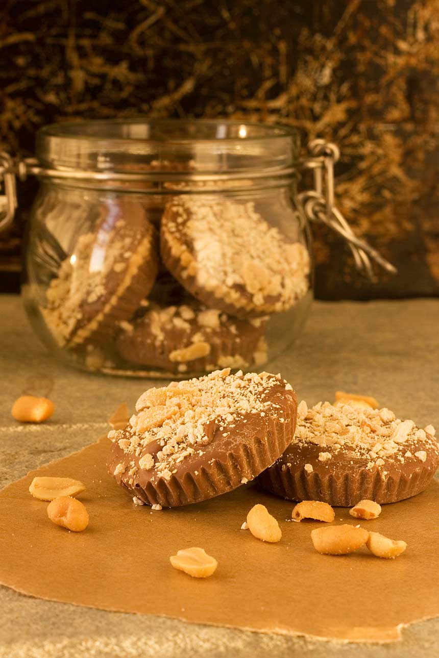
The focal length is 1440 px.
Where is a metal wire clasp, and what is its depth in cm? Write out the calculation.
Pixel: (329, 210)
Opposite edges: (308, 145), (372, 280)
Apparent size = √((372 - 308)² + (280 - 145)²) = 149 px
Actual size ≈ 5.3 cm
Depth = focal length × actual size / apparent size = 1440 × 5.3 / 149 = 51.2 cm
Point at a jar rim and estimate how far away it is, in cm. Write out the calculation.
Pixel: (156, 136)
Opposite edges: (40, 130), (299, 134)
Apparent size = √((299 - 40)² + (134 - 130)²) = 259 px
Actual size ≈ 9.4 cm
Depth = focal length × actual size / apparent size = 1440 × 9.4 / 259 = 52.3 cm
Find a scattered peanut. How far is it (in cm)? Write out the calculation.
Pixel: (338, 539)
Opposite edges: (313, 541), (368, 537)
Apparent size = √((368 - 313)² + (541 - 537)²) = 55 px
Actual size ≈ 1.4 cm
Depth = focal length × actual size / apparent size = 1440 × 1.4 / 55 = 36.7 cm
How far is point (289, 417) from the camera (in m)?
0.376
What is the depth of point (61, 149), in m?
0.475
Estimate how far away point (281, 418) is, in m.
0.373
